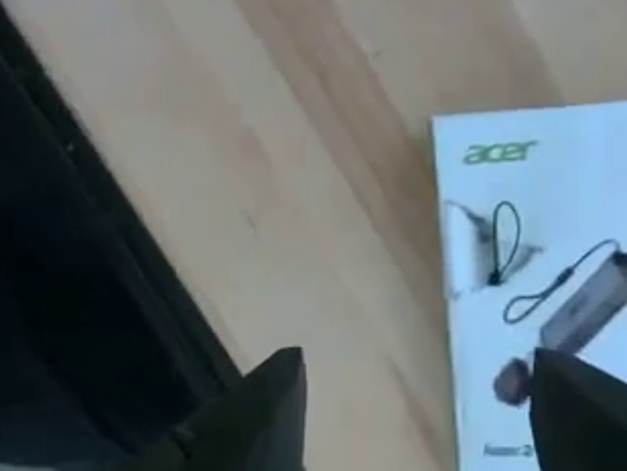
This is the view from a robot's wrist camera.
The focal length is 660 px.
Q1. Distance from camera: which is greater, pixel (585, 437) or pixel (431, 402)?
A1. pixel (431, 402)

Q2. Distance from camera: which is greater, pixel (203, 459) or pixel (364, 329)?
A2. pixel (364, 329)

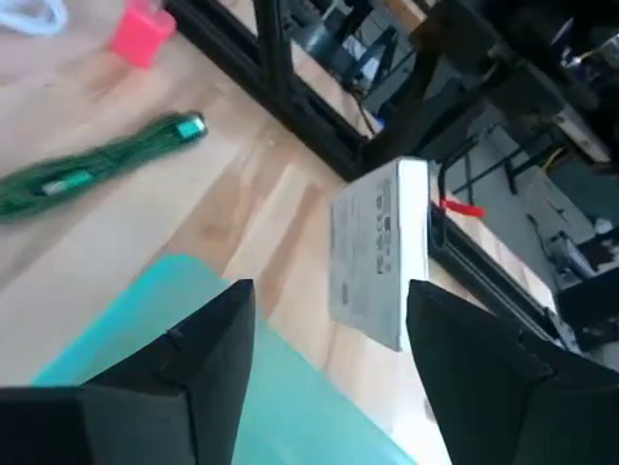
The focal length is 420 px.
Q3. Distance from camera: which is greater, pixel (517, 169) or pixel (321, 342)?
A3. pixel (517, 169)

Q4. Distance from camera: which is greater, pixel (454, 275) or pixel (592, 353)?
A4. pixel (592, 353)

